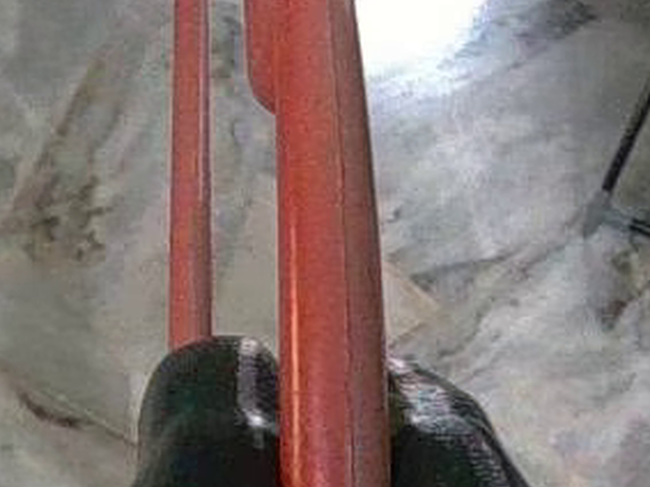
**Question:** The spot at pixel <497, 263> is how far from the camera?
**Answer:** 127 cm.

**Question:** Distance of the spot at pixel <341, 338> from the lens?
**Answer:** 7 cm.

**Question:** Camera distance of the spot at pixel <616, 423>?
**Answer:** 110 cm.

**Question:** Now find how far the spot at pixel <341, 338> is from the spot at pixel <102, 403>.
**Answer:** 96 cm.

